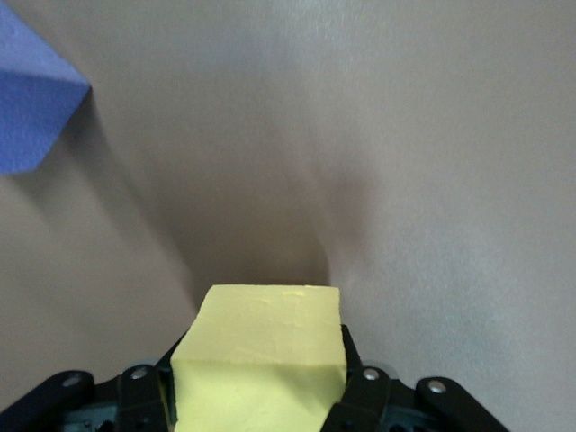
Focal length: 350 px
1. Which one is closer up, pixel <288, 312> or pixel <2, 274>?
pixel <288, 312>
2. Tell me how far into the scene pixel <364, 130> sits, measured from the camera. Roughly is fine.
approximately 16 cm
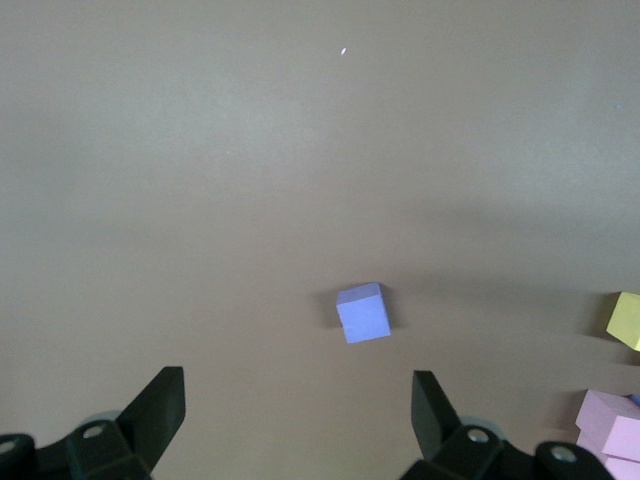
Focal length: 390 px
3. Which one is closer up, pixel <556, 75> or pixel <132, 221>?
pixel <556, 75>
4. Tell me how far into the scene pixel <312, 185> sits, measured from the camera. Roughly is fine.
approximately 55 cm
